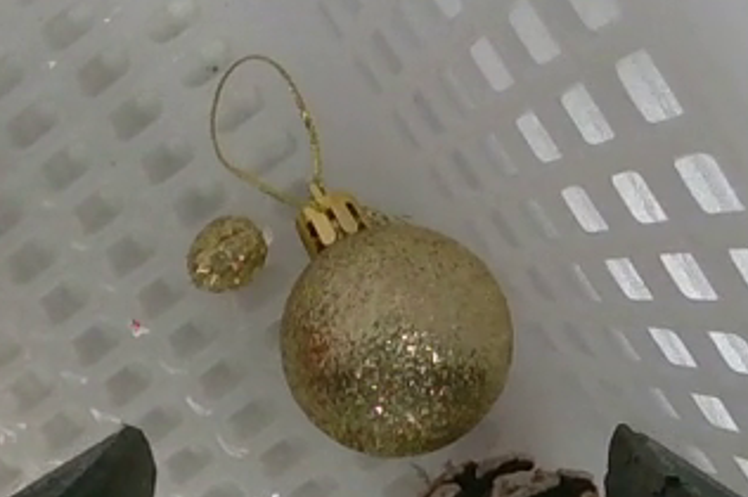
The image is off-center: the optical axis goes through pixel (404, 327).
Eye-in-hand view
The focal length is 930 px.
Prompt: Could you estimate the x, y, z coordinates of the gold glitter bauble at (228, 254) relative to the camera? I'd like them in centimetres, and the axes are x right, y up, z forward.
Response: (-3.2, 1.3, 17.0)

